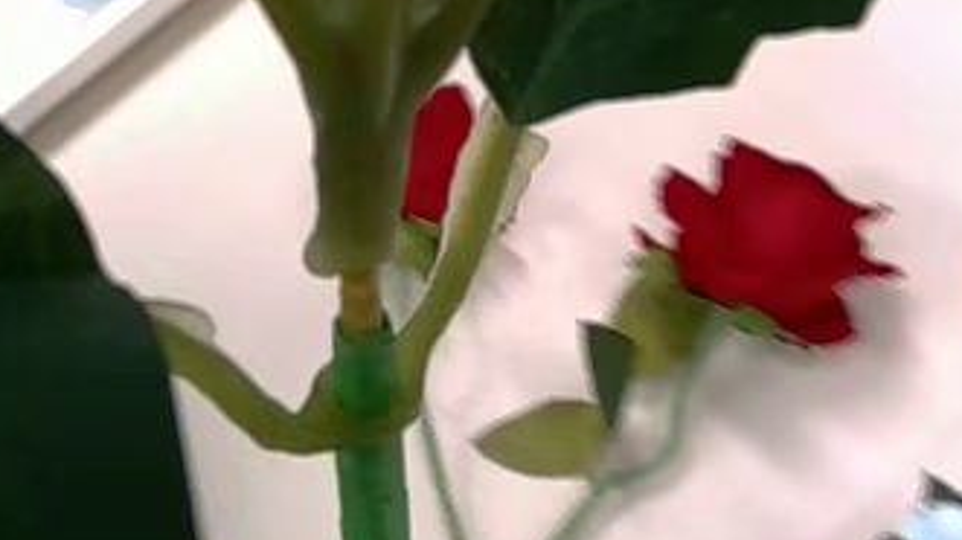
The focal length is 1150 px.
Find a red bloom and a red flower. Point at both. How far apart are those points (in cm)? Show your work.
Red bloom: pixel (434, 149), depth ≈ 52.4 cm
Red flower: pixel (789, 245), depth ≈ 40.5 cm
Offset in the image plane ≈ 12.4 cm
Depth offset = 52.4 − 40.5 = 11.9 cm
Total distance = √(offset in the image plane² + depth offset²) = √(12.4² + 11.9²) = 17.2 cm
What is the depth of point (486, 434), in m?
0.484
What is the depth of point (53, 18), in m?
0.814
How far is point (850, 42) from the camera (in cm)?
51.4
